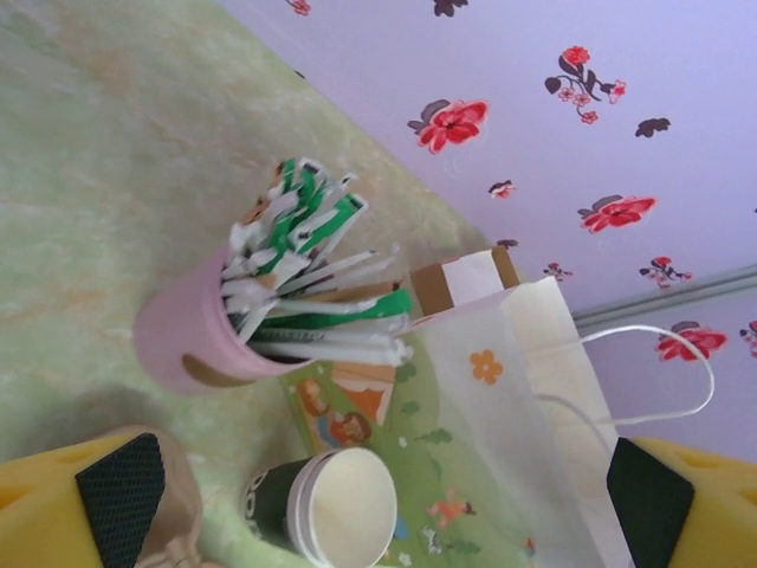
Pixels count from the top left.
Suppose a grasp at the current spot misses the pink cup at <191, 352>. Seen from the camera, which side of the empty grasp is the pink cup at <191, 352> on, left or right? Left.
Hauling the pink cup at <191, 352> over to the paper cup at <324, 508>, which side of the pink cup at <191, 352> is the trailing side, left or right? Left.
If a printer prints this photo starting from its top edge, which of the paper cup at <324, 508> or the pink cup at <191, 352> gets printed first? The pink cup.
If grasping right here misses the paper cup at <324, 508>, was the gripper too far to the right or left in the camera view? Right.
